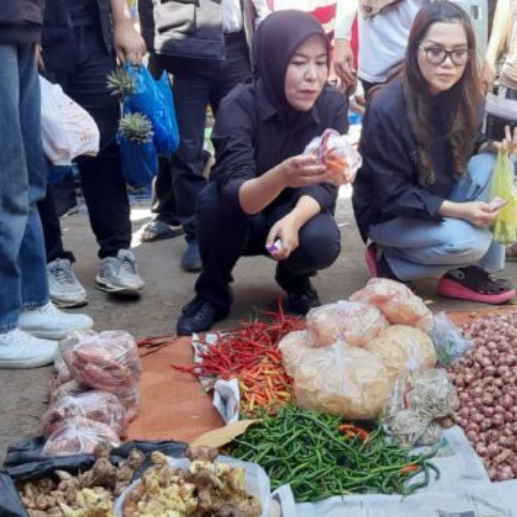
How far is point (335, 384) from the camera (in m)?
2.457
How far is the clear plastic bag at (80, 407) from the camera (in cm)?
239.8
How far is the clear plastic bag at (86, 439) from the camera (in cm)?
219.9
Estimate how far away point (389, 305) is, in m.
2.941
